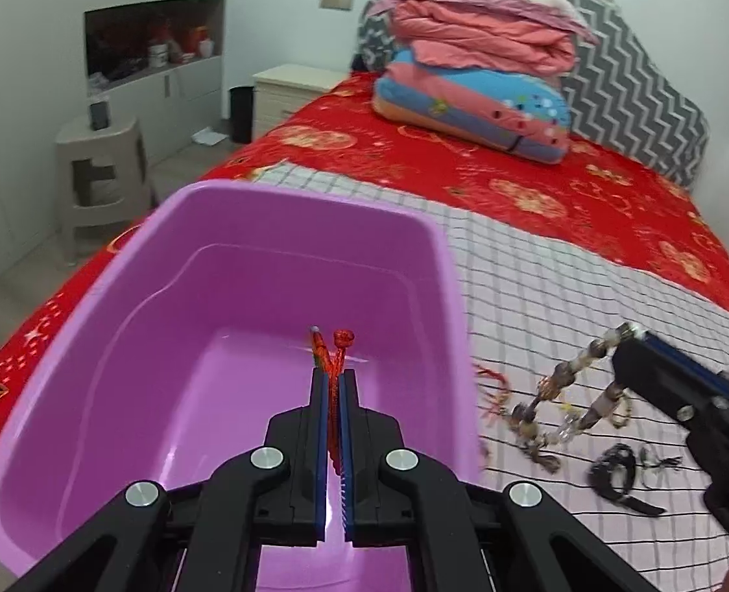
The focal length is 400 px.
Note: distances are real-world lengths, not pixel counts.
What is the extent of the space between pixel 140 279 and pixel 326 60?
202.4 cm

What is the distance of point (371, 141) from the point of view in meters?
1.013

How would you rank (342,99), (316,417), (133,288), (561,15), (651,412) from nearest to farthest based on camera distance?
(316,417)
(133,288)
(651,412)
(561,15)
(342,99)

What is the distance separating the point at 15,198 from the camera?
3.233ft

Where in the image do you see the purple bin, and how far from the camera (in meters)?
(178, 262), 0.333 meters

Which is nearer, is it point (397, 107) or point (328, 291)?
point (328, 291)

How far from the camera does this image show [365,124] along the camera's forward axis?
3.682 feet

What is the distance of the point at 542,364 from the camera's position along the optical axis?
1.669 feet

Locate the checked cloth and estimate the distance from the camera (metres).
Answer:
(559, 262), 0.720 metres

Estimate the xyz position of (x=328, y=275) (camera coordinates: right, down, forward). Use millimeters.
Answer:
(-36, -21, 402)

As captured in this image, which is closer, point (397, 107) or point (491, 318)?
point (491, 318)

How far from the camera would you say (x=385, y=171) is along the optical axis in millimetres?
878

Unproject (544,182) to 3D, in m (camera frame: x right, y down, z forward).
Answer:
(0.537, -0.327, 1.058)

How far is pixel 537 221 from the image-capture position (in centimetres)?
84.4

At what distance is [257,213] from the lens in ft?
1.193

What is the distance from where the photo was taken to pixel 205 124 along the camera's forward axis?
2.071 metres

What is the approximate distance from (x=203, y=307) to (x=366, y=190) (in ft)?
1.573

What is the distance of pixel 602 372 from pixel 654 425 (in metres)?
0.125

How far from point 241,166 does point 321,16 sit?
149.8cm
